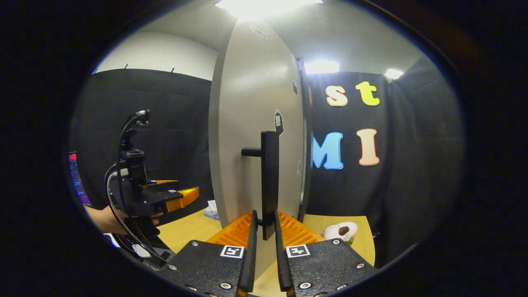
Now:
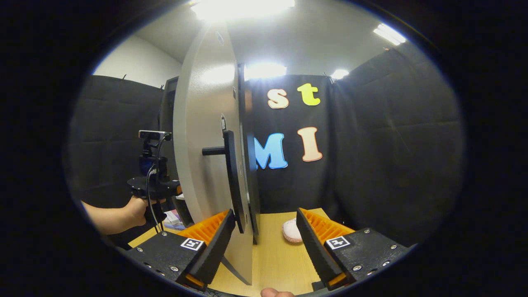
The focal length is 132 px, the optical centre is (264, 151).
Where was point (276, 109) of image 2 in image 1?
[336, 107]
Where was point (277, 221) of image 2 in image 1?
[320, 224]
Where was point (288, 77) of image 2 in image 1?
[345, 74]
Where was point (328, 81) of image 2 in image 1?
[385, 80]
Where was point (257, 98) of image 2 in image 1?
[315, 94]
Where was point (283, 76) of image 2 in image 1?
[340, 73]
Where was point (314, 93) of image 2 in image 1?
[373, 92]
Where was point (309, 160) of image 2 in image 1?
[365, 164]
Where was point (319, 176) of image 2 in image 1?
[372, 182]
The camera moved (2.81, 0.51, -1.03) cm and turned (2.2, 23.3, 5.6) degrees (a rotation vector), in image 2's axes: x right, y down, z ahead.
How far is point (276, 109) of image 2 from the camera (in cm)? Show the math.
Same point in image 1: (336, 107)
Lens distortion: too large to triangulate
Estimated depth ≈ 100.1 cm
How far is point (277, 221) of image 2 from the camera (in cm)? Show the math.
Same point in image 1: (320, 224)
Lens distortion: too large to triangulate
Estimated depth ≈ 70.4 cm
